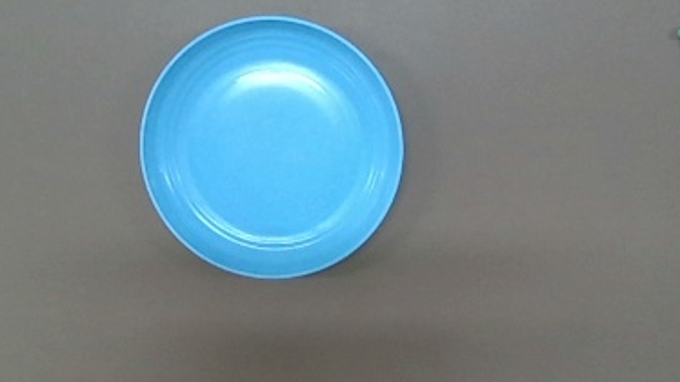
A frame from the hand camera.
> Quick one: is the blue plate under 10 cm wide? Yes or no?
no
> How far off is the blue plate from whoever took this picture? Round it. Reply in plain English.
Maybe 55 cm.
